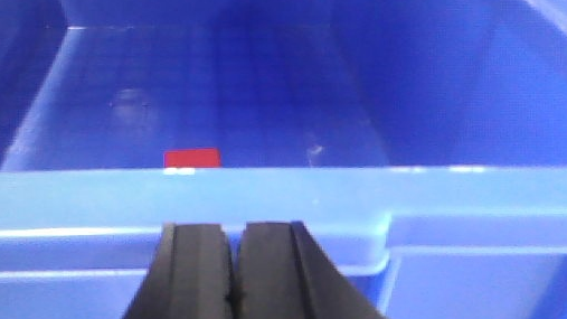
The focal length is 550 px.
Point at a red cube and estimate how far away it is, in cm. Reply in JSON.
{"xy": [192, 159], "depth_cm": 35.6}
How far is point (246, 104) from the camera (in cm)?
47.3
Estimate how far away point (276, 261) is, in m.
0.099
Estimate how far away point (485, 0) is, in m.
0.287
